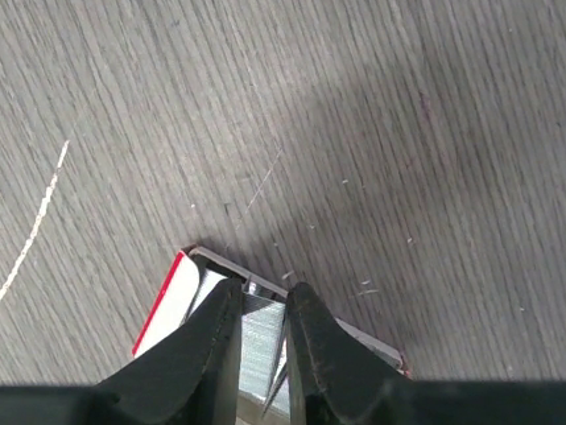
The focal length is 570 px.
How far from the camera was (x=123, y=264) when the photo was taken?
0.559 ft

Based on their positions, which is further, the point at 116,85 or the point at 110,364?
the point at 110,364

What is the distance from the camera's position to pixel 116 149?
0.529ft

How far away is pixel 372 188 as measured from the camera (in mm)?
153

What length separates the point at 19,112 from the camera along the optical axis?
0.535 ft

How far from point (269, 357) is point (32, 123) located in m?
0.10

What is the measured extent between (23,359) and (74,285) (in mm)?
35

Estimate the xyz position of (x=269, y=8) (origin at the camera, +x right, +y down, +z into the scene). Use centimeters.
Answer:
(-0.3, -5.2, 14.5)

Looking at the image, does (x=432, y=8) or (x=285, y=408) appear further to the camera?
(x=285, y=408)

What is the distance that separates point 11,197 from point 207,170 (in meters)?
0.06

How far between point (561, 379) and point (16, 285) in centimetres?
16.5

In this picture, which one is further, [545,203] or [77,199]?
[77,199]

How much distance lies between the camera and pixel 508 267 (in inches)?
6.01

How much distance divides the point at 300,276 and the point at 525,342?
0.212ft

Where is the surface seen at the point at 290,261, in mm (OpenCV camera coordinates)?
(2, 14, 162)

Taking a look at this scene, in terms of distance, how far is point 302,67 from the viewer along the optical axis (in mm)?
148

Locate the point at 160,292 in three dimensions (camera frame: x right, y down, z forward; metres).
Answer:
(-0.034, 0.022, 0.159)

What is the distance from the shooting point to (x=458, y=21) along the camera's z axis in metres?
0.14

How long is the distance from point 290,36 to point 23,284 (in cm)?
11.2

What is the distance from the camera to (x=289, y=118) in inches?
5.97

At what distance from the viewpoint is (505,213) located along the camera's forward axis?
0.15 metres
